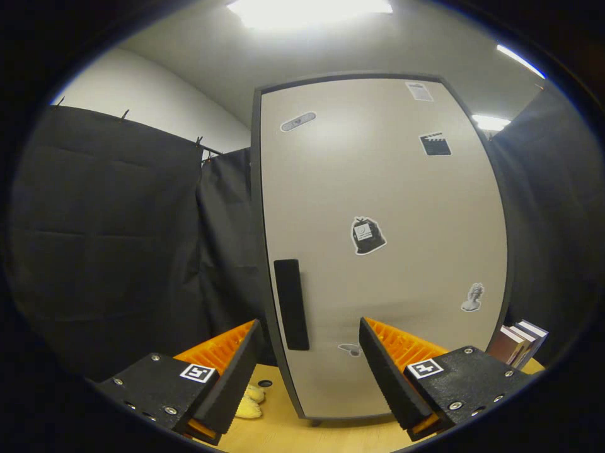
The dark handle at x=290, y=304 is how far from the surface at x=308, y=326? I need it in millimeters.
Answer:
That's roughly 43 mm.
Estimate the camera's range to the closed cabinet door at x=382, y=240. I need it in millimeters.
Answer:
Roughly 230 mm.
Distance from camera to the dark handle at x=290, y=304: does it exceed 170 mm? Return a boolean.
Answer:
true
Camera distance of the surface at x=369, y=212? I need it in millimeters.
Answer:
Depth: 238 mm.
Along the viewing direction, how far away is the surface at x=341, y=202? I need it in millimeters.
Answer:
About 248 mm.
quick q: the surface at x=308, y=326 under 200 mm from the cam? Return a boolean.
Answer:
false
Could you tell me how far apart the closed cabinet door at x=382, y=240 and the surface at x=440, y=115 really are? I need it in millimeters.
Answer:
Straight line: 252 mm.
